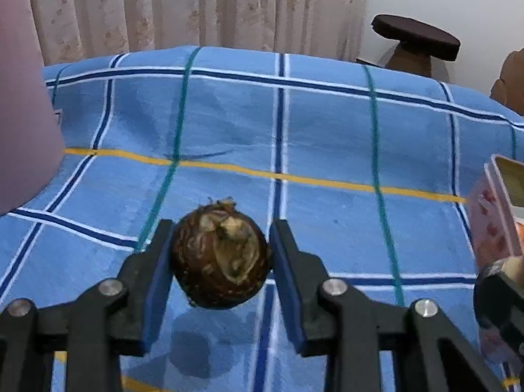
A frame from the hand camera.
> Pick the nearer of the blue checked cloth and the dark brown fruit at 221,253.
dark brown fruit
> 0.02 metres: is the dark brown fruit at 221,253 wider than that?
yes
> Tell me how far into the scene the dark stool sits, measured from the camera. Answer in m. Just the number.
1.471
